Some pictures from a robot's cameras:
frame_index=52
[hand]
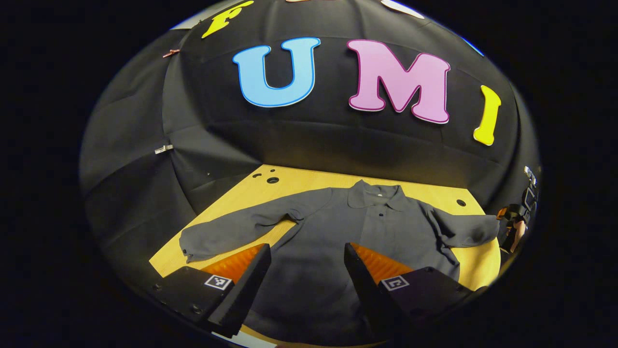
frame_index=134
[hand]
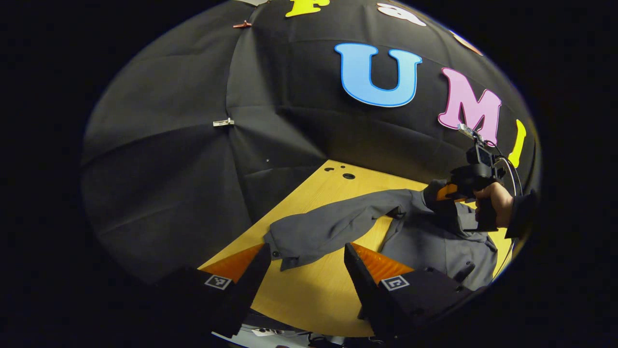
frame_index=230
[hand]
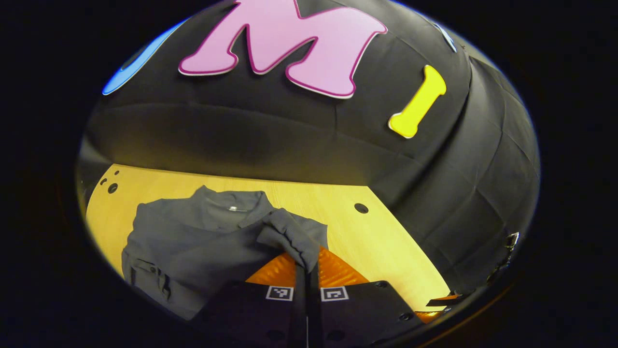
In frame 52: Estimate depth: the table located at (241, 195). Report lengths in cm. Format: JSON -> {"value_cm": 54.1}
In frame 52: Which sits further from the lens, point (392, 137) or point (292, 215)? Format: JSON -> {"value": "point (392, 137)"}
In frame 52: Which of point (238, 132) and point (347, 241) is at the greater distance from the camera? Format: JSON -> {"value": "point (238, 132)"}
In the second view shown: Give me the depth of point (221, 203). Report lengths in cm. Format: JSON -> {"value_cm": 60.8}
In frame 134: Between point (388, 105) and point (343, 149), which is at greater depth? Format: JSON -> {"value": "point (343, 149)"}
